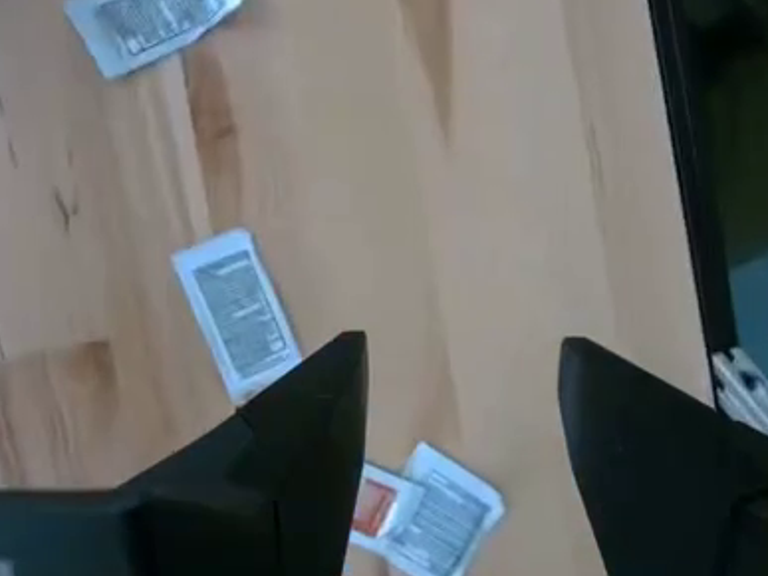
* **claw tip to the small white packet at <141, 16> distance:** 21 cm
